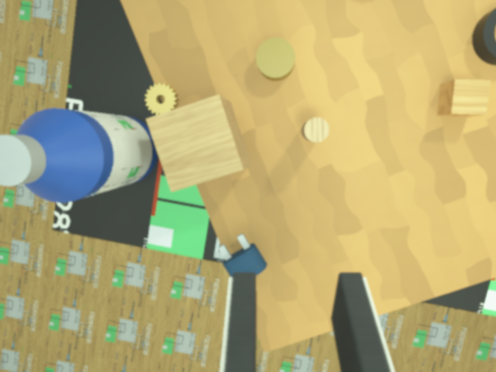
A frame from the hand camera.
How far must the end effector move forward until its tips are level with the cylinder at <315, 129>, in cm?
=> ~19.1 centimeters
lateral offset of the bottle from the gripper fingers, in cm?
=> 13.4 centimeters to the left
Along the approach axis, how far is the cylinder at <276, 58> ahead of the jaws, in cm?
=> ~25.4 centimeters
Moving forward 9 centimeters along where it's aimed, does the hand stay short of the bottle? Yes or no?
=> yes
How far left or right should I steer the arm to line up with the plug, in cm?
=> 2.8 centimeters to the left
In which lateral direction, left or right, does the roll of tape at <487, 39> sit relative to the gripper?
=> right
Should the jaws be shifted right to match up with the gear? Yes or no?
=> no
